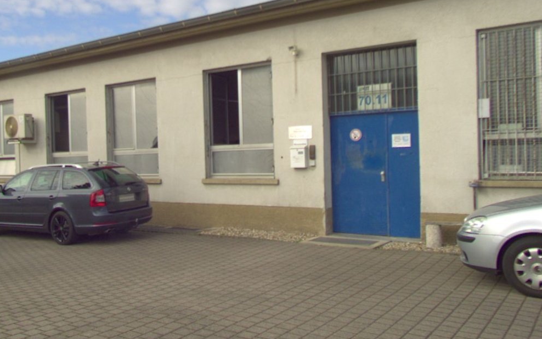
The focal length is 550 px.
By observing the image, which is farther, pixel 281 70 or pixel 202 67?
pixel 202 67

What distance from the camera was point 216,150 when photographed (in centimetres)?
1162

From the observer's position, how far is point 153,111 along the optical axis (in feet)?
40.0

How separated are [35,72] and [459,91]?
34.1 feet

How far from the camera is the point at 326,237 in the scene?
10.2m

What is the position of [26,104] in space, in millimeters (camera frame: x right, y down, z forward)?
(-6740, -1744, 14216)

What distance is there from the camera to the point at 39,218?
963 cm

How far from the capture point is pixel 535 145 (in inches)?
351

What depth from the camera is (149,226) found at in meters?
10.2

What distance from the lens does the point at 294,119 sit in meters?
10.4

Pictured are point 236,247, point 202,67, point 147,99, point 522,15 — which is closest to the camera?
point 522,15

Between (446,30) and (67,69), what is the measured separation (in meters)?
8.92

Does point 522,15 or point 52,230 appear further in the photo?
point 52,230

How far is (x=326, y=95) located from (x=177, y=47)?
11.7 feet

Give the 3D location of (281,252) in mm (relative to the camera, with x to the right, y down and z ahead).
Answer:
(147, 1314, 9183)

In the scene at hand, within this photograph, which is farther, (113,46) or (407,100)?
(113,46)

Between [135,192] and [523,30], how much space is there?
6.65 metres

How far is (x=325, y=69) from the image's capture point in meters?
10.2

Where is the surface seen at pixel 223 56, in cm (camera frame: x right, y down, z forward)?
(-96, -223, 1108)

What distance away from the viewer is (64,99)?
1355 centimetres

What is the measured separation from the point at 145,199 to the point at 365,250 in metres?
3.97

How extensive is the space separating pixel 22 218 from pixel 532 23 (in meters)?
9.14

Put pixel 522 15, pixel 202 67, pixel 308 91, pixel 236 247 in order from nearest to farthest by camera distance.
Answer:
pixel 522 15
pixel 236 247
pixel 308 91
pixel 202 67
